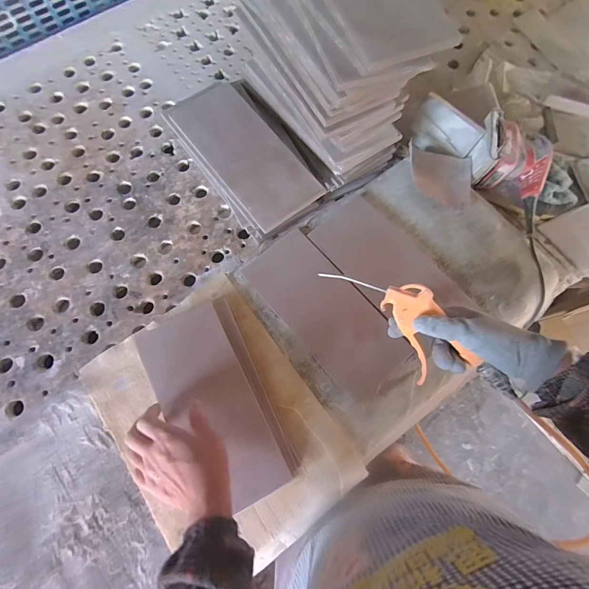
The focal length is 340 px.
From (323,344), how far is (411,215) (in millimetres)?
280

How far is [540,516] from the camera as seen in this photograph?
1144 millimetres

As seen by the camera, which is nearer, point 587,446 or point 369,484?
point 587,446

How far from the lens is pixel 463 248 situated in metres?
0.584

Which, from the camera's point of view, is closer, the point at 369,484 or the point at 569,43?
the point at 369,484

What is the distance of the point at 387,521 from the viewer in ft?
1.178

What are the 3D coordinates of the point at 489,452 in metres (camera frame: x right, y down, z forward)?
(0.696, 0.565, 1.201)

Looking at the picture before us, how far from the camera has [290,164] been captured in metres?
0.554

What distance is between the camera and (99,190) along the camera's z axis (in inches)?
25.62

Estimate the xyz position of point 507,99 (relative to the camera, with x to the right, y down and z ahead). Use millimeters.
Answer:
(451, -413, 712)

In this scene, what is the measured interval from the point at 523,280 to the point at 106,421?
27.32 inches

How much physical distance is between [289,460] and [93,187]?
23.93 inches

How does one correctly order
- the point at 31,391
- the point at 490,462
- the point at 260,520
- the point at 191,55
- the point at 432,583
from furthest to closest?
1. the point at 490,462
2. the point at 191,55
3. the point at 31,391
4. the point at 260,520
5. the point at 432,583

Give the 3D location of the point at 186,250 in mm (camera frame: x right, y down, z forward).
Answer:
(-197, -80, 616)

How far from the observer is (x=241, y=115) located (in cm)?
59.3

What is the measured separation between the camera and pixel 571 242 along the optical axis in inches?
24.60

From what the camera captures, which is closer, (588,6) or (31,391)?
(31,391)

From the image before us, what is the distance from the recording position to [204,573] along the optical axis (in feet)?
0.955

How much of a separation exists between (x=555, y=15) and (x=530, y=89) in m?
0.294

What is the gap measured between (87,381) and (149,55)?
0.705 metres

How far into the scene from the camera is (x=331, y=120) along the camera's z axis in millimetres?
458

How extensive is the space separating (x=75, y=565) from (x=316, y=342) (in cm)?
44.3

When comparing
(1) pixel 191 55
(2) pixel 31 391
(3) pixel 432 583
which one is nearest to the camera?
(3) pixel 432 583
